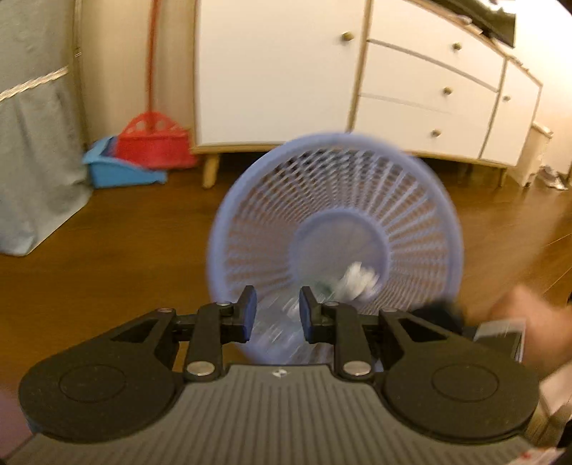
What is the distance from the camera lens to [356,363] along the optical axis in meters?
0.062

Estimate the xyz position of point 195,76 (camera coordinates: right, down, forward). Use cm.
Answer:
(-18.9, -33.4, 49.7)

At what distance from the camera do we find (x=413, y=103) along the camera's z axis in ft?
2.057

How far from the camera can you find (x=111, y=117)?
2.415 feet

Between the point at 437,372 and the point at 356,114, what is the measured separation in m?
0.678

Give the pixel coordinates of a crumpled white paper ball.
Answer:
(358,283)

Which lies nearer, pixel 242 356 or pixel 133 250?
pixel 242 356

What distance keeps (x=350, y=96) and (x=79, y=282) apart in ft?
2.428

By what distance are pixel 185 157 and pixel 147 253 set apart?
0.368 m

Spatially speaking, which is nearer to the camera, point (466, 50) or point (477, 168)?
point (466, 50)

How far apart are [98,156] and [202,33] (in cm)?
46.1

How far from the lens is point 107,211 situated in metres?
0.591

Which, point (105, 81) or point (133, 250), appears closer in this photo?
point (133, 250)

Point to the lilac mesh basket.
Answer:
(434, 200)

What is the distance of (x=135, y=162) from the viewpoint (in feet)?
2.380

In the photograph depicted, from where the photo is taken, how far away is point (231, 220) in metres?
0.284

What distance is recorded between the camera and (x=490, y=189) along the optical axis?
0.945 m

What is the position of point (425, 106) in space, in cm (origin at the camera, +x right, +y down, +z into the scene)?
(42.0, -35.6, 63.7)

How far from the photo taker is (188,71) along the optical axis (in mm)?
694

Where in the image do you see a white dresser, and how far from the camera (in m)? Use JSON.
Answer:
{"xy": [357, 72], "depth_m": 0.550}
